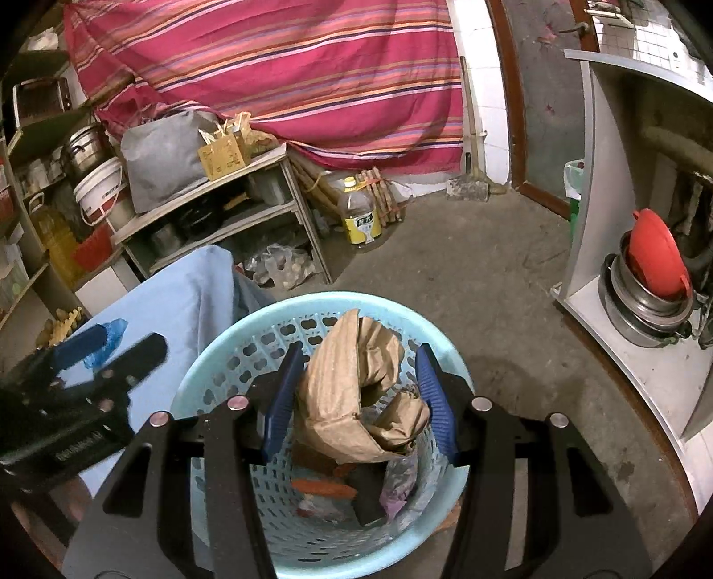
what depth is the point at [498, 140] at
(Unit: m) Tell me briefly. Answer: 1.290 m from the camera.
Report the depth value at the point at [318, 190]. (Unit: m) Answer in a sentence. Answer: It's 1.189 m away.
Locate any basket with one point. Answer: [214, 379]
